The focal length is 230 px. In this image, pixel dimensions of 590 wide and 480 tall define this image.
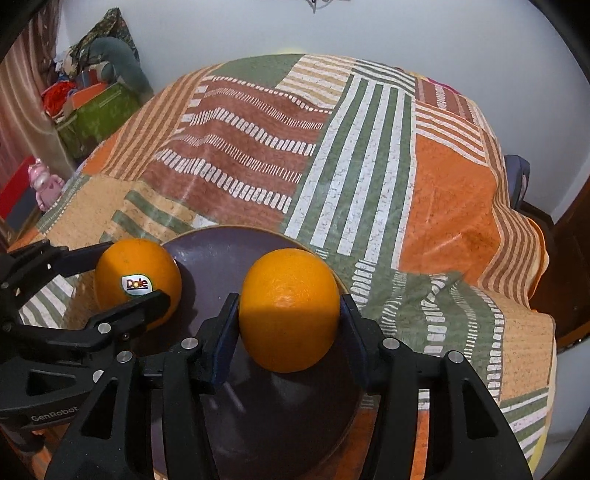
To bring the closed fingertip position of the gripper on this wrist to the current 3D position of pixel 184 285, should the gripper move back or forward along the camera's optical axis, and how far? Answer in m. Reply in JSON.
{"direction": "forward", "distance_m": 0.019}

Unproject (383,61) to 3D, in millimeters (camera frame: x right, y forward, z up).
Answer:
(411, 680, 789)

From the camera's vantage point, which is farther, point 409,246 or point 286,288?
point 409,246

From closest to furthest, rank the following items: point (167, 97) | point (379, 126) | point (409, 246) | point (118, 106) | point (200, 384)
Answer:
point (200, 384), point (409, 246), point (379, 126), point (167, 97), point (118, 106)

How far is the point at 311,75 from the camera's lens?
0.26m

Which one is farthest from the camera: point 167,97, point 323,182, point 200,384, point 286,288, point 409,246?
point 167,97

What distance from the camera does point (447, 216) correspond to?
0.17 metres

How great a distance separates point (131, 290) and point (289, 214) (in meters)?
0.14

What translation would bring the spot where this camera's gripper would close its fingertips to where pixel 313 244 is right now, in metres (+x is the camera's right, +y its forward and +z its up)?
(0.020, 0.060, 0.037)

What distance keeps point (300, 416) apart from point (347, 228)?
148mm

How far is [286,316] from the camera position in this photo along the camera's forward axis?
0.296ft

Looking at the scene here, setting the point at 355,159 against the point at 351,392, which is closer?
the point at 351,392

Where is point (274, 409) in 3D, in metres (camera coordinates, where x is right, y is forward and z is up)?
(-0.008, 0.105, -0.093)

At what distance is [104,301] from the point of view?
0.352 ft

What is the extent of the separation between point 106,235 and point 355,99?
32.5 cm

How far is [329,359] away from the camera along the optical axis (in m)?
0.12

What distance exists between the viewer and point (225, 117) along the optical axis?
21.0 centimetres

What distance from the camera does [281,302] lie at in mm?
92

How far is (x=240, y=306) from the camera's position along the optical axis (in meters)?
0.10

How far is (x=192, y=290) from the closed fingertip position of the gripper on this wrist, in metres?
0.07

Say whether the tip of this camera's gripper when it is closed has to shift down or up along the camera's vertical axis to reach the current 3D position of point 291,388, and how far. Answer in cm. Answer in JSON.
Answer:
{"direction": "down", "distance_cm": 4.5}

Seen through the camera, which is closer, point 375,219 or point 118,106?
point 375,219

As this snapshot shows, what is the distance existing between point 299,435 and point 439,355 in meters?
0.10

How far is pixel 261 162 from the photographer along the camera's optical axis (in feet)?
0.72

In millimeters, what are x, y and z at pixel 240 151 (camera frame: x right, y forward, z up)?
(-48, 215, 95)

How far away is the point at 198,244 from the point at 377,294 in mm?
133

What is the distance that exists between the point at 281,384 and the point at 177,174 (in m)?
0.20
